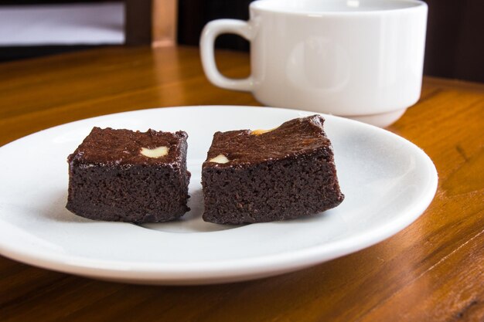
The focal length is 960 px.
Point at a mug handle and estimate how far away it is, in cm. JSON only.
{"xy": [210, 56], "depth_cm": 48.8}
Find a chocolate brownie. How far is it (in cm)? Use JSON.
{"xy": [270, 174], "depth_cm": 34.0}
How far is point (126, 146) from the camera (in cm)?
35.3
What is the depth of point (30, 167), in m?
0.370
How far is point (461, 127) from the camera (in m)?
0.459
